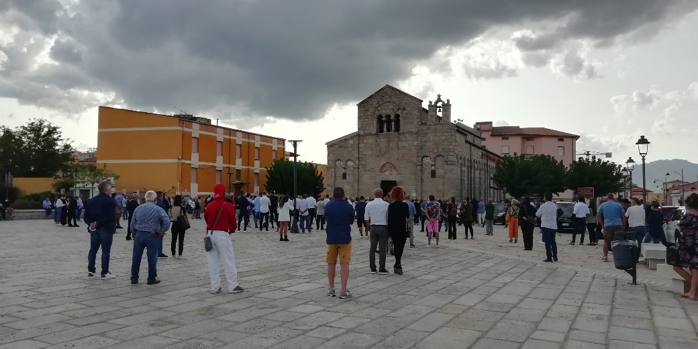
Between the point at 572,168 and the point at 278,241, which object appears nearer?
the point at 278,241

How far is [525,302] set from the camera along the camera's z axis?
724 centimetres

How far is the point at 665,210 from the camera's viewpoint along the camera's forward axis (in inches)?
730

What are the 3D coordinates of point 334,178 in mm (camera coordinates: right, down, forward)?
(-1249, 378, 44406)

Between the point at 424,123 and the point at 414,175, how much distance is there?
14.2 feet

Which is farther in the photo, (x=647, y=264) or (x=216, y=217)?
(x=647, y=264)

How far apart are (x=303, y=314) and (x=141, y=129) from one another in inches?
1637

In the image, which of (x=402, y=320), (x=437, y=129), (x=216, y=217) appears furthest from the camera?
(x=437, y=129)

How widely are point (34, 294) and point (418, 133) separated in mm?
36472

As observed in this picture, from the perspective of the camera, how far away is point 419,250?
15.0m

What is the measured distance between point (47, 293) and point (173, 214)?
4449 mm

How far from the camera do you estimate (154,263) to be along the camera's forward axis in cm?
842

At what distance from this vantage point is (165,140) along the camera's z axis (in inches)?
1706

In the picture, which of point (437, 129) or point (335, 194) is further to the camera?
point (437, 129)

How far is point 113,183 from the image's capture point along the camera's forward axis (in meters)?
42.2

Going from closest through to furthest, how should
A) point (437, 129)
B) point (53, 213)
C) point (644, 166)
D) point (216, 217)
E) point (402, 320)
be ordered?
point (402, 320), point (216, 217), point (644, 166), point (53, 213), point (437, 129)

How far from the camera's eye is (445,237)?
20.4 meters

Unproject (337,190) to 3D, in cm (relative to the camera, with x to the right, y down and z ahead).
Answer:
(-18, 26, 803)

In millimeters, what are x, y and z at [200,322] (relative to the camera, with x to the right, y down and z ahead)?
(-1700, 1692, 5867)

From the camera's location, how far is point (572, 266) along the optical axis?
11.3m

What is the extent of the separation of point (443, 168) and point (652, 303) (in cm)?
3382

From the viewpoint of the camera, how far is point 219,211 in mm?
7727

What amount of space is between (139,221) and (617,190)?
60427 mm
